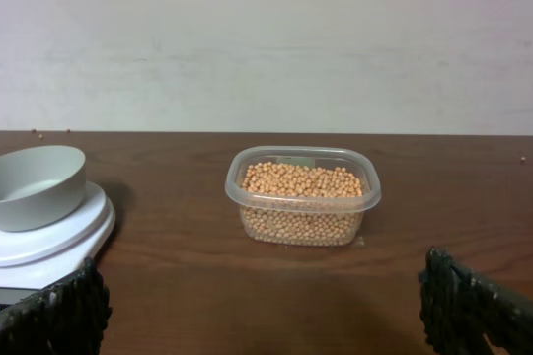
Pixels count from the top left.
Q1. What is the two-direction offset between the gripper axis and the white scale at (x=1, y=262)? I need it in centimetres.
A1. left 23.8 cm, then down 12.5 cm

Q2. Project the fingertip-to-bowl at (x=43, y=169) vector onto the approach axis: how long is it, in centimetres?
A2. 28.3 cm

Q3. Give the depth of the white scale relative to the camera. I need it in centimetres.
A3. 29.4 cm

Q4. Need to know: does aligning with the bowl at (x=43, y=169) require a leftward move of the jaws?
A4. yes

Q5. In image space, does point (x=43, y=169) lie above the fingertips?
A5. yes

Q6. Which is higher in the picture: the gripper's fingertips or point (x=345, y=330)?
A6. the gripper's fingertips

